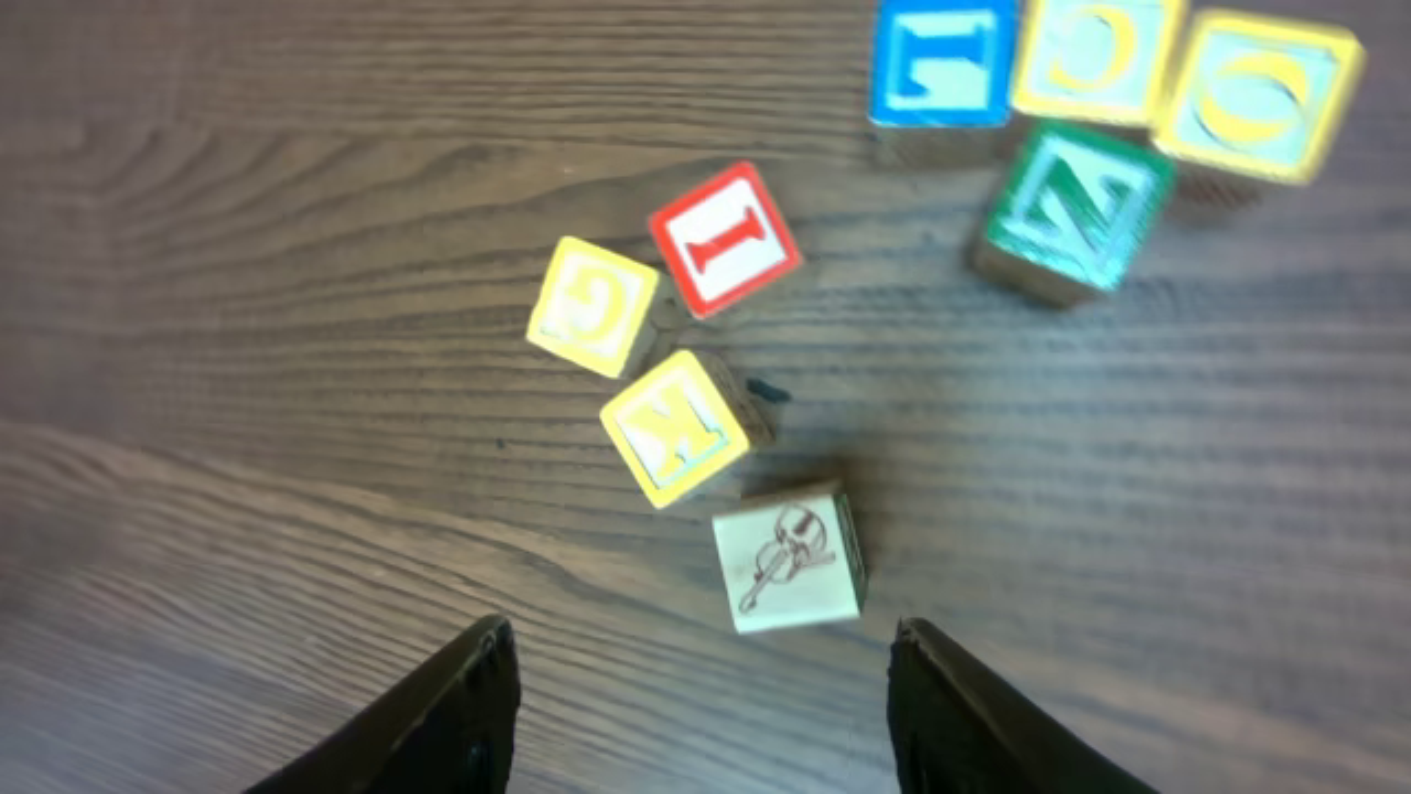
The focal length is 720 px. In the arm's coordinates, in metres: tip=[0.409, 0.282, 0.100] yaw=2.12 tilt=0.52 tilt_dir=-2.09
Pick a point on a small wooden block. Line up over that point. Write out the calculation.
Small wooden block: pixel (785, 539)
Spot straight below the gripper: (785, 548)
Error right in the picture ≈ 0.000 m
Error up in the picture ≈ 0.002 m
Picture right, in the arm's axes = (cos(yaw), sin(yaw)) = (cos(2.12), sin(2.12)) = (-0.522, 0.853)
Picture up, in the arm's axes = (-sin(yaw), cos(yaw)) = (-0.853, -0.522)
Move = error right * picture right + error up * picture up = 0.000 * (-0.522, 0.853) + 0.002 * (-0.853, -0.522) = (-0.002, -0.001) m
Goal = tip + move = (0.409, 0.282) + (-0.002, -0.001) = (0.407, 0.281) m
Distance to move = sqrt((-0.002)^2 + (-0.001)^2) = 0.002 m
Lined up before the move (within 0.02 m)? 0.002 < 0.02, so yes
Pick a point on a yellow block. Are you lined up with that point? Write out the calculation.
Yellow block: pixel (600, 285)
Spot straight below the gripper: (785, 548)
Error right in the picture ≈ -0.048 m
Error up in the picture ≈ 0.063 m
Picture right, in the arm's axes = (cos(yaw), sin(yaw)) = (cos(2.12), sin(2.12)) = (-0.522, 0.853)
Picture up, in the arm's axes = (-sin(yaw), cos(yaw)) = (-0.853, -0.522)
Move = error right * picture right + error up * picture up = -0.048 * (-0.522, 0.853) + 0.063 * (-0.853, -0.522) = (-0.029, -0.074) m
Goal = tip + move = (0.409, 0.282) + (-0.029, -0.074) = (0.380, 0.208) m
Distance to move = sqrt((-0.029)^2 + (-0.074)^2) = 0.079 m
Lined up (within 0.02 m)? 0.079 >= 0.02, so no
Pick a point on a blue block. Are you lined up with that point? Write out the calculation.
Blue block: pixel (942, 51)
Spot straight below the gripper: (785, 548)
Error right in the picture ≈ 0.034 m
Error up in the picture ≈ 0.114 m
Picture right, in the arm's axes = (cos(yaw), sin(yaw)) = (cos(2.12), sin(2.12)) = (-0.522, 0.853)
Picture up, in the arm's axes = (-sin(yaw), cos(yaw)) = (-0.853, -0.522)
Move = error right * picture right + error up * picture up = 0.034 * (-0.522, 0.853) + 0.114 * (-0.853, -0.522) = (-0.115, -0.031) m
Goal = tip + move = (0.409, 0.282) + (-0.115, -0.031) = (0.294, 0.251) m
Distance to move = sqrt((-0.115)^2 + (-0.031)^2) = 0.119 m
Lined up (within 0.02 m)? 0.119 >= 0.02, so no
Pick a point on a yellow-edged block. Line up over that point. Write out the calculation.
Yellow-edged block: pixel (1094, 47)
Spot straight below the gripper: (785, 548)
Error right in the picture ≈ 0.065 m
Error up in the picture ≈ 0.110 m
Picture right, in the arm's axes = (cos(yaw), sin(yaw)) = (cos(2.12), sin(2.12)) = (-0.522, 0.853)
Picture up, in the arm's axes = (-sin(yaw), cos(yaw)) = (-0.853, -0.522)
Move = error right * picture right + error up * picture up = 0.065 * (-0.522, 0.853) + 0.110 * (-0.853, -0.522) = (-0.128, -0.002) m
Goal = tip + move = (0.409, 0.282) + (-0.128, -0.002) = (0.281, 0.280) m
Distance to move = sqrt((-0.128)^2 + (-0.002)^2) = 0.128 m
Lined up before the move (within 0.02 m)? 0.128 >= 0.02, so no
